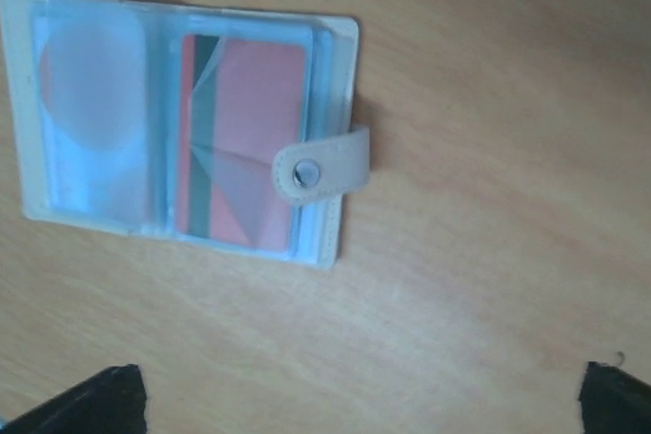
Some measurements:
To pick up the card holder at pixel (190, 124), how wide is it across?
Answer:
~4.0 inches
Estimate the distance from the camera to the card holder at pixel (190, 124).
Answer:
~8.3 inches
